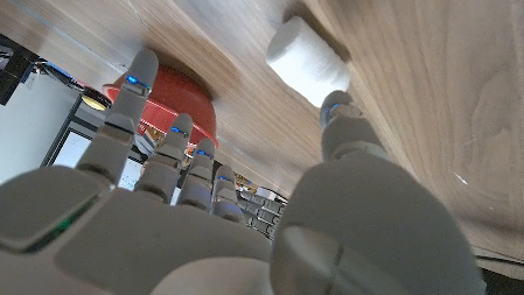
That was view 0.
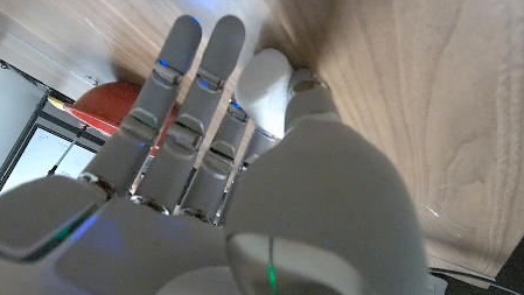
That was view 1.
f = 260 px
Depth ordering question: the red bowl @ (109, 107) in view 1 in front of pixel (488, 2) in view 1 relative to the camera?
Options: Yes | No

No

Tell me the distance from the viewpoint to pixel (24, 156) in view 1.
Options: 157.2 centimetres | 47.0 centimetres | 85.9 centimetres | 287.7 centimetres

157.2 centimetres

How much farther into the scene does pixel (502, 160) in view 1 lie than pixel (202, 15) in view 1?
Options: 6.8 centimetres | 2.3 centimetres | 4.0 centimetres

2.3 centimetres

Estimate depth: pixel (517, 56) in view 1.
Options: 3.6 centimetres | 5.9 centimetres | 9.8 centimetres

9.8 centimetres

